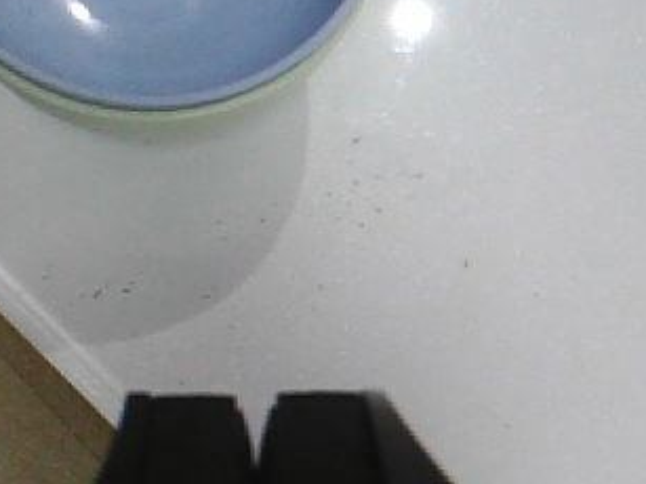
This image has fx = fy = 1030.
**How much distance separates the camera from point <535, 325>? In cm, please. Digits only.**
33.3

**Checking: how far is point <474, 447> from my camera right now? In cm, please. Digits only.**
31.8

**Please report the distance between the lens and point <346, 360>. In cm, please. Digits only.**
32.1

**Tell me the distance between the camera and point <552, 81>. In cm, please. Digits only.**
36.2

**Which is nearer to the camera, would you say: point <108, 165> or point <287, 480>?**
point <287, 480>

**Estimate the distance that separates point <474, 447> and point <535, 325>. In cm, please. Digits only.**
4.4

**i need the depth for point <506, 388>
In cm, please. Digits only.**
32.5

